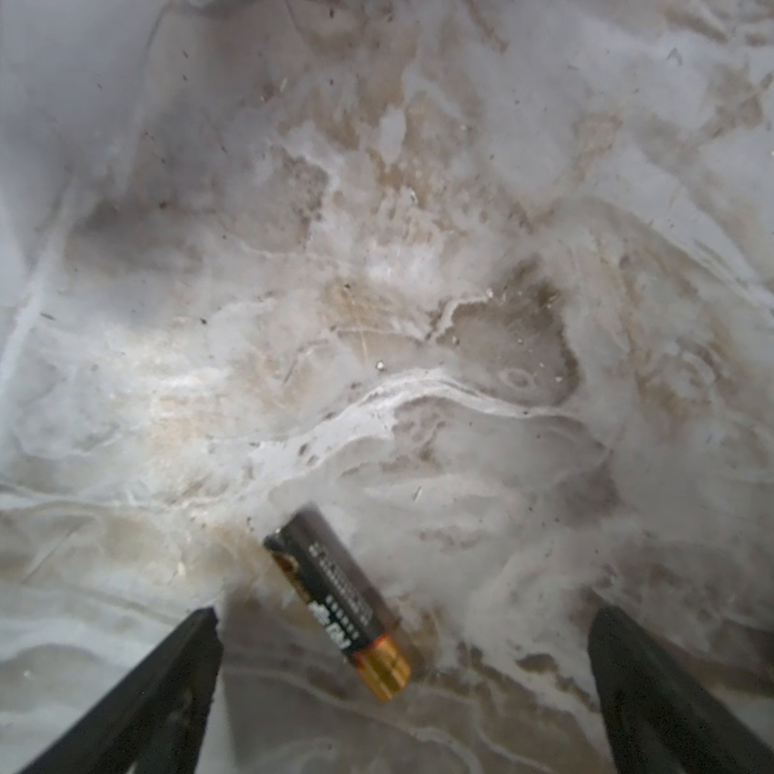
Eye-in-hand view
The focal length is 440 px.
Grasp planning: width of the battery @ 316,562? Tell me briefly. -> Looks like 1.5cm.
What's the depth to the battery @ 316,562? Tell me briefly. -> Depth: 9.5cm.
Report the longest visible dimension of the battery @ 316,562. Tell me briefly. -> 4.2cm, roughly.
